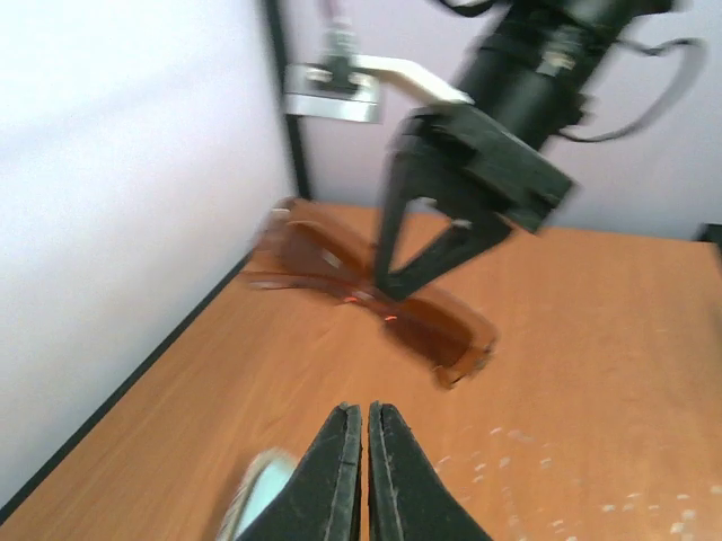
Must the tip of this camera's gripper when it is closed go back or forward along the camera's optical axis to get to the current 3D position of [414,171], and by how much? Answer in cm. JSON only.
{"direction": "forward", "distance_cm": 11.0}

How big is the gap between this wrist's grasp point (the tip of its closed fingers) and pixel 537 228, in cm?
13.8

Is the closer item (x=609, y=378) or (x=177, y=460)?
(x=177, y=460)

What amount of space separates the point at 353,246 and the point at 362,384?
12.56 inches

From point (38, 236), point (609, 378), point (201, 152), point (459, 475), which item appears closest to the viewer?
point (459, 475)

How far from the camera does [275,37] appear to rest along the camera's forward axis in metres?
0.766

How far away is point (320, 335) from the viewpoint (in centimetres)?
59.4

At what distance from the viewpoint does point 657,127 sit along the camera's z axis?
66.1cm

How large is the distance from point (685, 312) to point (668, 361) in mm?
100

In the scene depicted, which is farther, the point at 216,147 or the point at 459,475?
the point at 216,147

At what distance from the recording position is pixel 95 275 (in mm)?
523

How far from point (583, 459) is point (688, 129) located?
1.738ft

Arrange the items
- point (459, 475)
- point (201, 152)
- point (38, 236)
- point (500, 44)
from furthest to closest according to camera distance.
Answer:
point (201, 152) → point (38, 236) → point (459, 475) → point (500, 44)

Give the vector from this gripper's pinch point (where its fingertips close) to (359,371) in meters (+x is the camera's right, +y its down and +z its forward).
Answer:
(0.001, 0.086, 0.443)

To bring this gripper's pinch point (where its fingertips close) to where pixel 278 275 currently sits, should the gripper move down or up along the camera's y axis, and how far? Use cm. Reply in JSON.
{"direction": "up", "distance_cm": 3.3}

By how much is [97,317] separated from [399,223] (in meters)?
0.468

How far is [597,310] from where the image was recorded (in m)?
0.582

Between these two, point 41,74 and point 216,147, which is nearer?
point 41,74

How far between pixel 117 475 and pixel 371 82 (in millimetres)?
469

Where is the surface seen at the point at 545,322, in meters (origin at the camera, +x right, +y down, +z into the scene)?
(0.245, 0.067, 0.572)

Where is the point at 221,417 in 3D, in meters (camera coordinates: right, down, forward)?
(-0.155, 0.166, 0.501)

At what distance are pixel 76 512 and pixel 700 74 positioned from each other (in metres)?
0.926

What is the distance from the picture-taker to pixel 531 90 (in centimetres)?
19.5

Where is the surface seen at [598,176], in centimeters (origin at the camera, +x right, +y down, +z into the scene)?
(40.0, -15.9, 72.7)

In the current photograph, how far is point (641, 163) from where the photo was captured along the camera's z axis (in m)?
0.695

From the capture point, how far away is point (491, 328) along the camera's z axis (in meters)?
0.257

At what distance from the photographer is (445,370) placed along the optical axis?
253 mm
